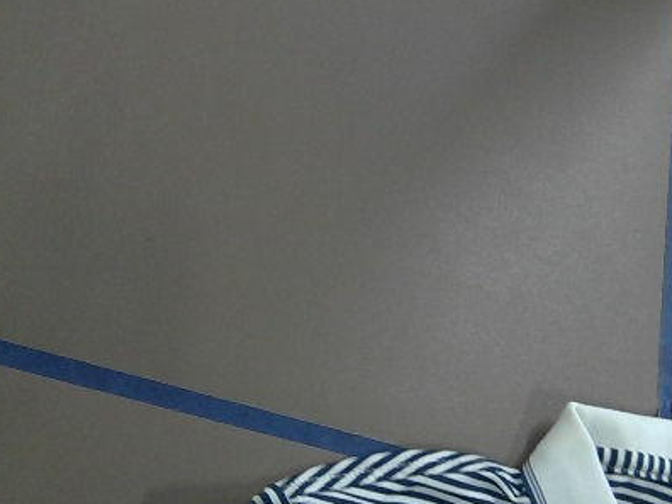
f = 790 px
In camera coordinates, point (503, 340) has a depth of 14.9 inches.
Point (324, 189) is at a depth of 15.2 inches.
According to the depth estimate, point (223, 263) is 14.2 inches from the camera.
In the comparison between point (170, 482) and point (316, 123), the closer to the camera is point (170, 482).
